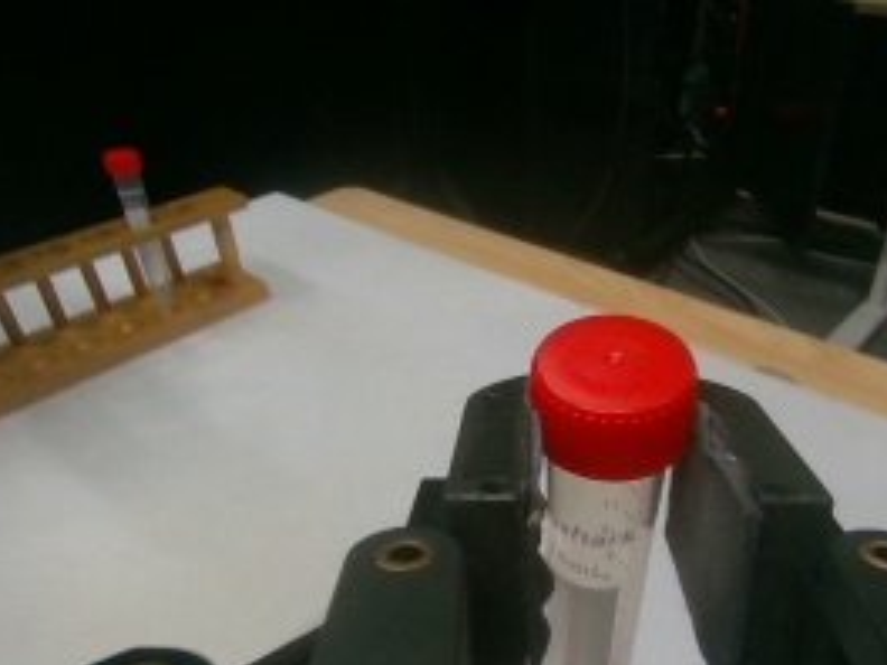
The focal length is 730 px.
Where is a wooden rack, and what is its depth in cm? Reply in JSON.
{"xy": [105, 327], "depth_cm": 52.8}
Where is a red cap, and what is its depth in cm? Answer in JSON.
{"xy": [589, 424], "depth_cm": 7.9}
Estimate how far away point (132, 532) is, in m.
0.39
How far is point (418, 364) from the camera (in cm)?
51.2
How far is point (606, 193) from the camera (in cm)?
172.3
